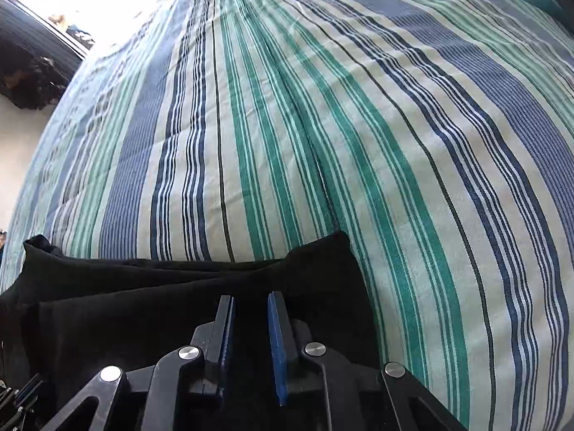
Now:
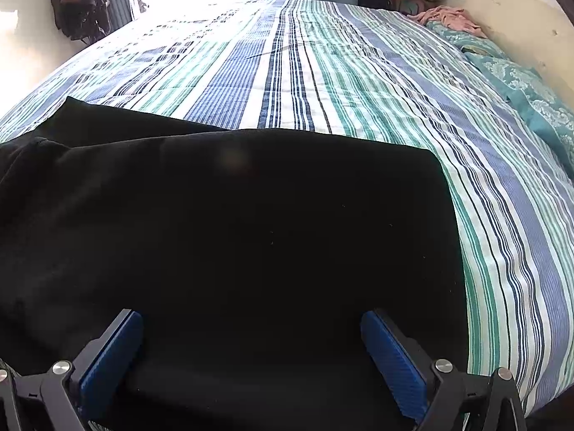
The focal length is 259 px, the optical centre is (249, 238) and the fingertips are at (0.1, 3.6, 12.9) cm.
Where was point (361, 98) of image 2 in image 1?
[273, 81]
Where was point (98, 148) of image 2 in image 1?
[50, 307]
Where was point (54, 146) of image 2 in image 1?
[30, 307]
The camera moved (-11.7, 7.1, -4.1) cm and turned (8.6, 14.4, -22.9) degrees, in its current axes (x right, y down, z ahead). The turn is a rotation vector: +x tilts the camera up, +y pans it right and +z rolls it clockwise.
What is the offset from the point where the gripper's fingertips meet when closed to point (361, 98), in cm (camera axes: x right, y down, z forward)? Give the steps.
Match in image 1: (273, 81)
Lens distortion: too large to triangulate
Estimated depth ≈ 25.0 cm
Right of the camera ≈ 13.0 cm
Down from the camera ≈ -16.3 cm
From the fingertips = (right, down, depth) − fingertips = (13.0, -16.3, 25.0) − (0.1, 3.6, 12.9) = (12.9, -19.9, 12.1) cm
Between the fingers? no
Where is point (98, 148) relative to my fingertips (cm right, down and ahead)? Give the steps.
Match in image 1: (50, 307)
Lens distortion: too large to triangulate
Estimated depth ≈ 15.3 cm
Right of the camera ≈ -10.8 cm
Down from the camera ≈ -6.4 cm
From the fingertips = (right, down, depth) − fingertips = (-10.8, -6.4, 15.3) − (0.1, 3.6, 12.9) = (-10.9, -10.0, 2.4) cm
Between the fingers? no
